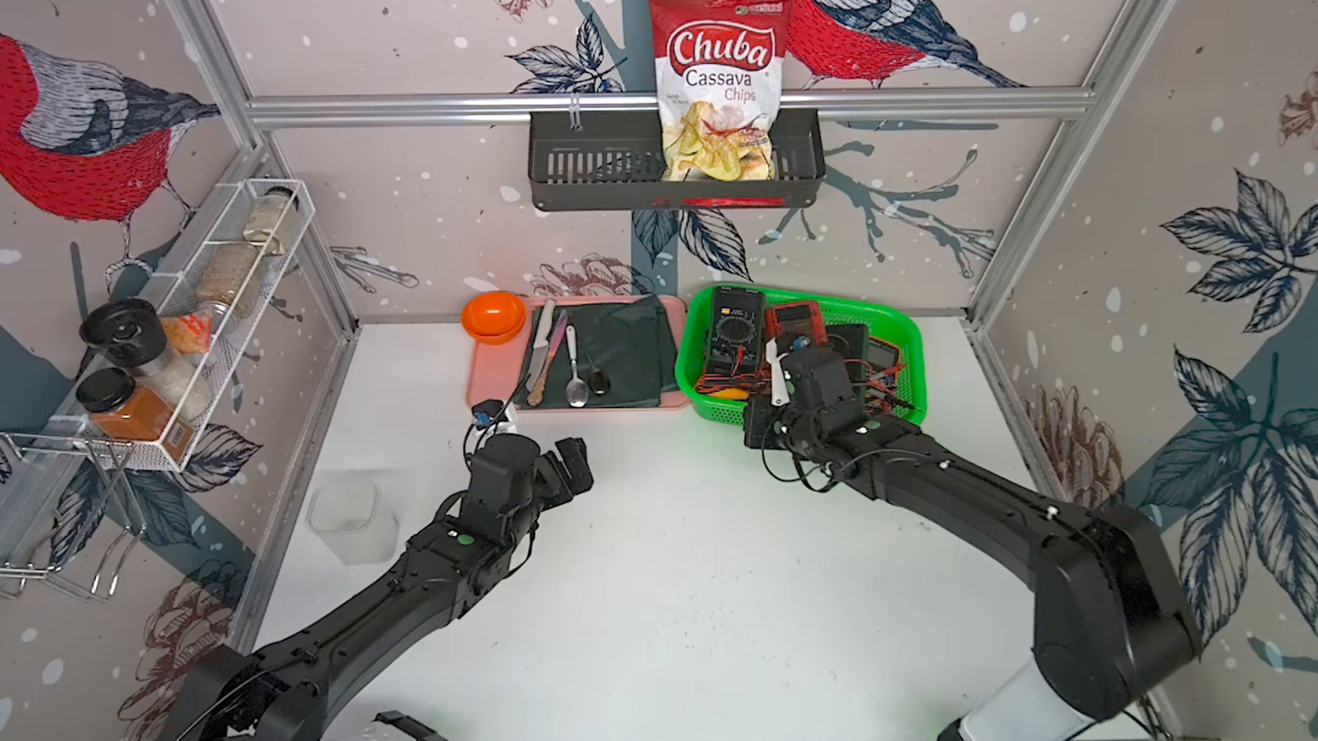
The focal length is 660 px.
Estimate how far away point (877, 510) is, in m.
0.985
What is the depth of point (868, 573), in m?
0.919
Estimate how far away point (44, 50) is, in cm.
65.6
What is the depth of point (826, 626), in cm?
86.8
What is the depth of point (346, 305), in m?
1.240
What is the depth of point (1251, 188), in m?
0.720
